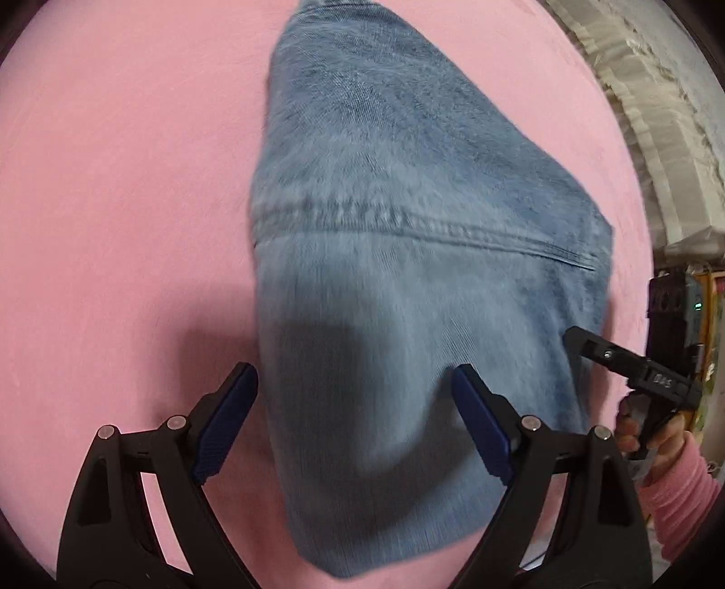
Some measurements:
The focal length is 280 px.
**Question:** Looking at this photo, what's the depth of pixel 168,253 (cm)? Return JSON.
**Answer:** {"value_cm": 13.1}

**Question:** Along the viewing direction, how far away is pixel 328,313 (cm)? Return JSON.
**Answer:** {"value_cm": 11.6}

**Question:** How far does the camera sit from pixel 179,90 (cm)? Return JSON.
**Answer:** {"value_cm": 13.4}

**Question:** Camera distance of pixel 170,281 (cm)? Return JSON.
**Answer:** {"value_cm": 13.0}

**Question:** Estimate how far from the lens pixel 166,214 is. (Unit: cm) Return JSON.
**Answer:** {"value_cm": 13.2}

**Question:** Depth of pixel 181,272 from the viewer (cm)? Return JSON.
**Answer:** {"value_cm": 13.3}

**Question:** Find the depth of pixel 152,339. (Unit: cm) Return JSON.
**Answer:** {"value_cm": 12.3}

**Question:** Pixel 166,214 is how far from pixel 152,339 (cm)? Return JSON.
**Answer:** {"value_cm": 7.4}

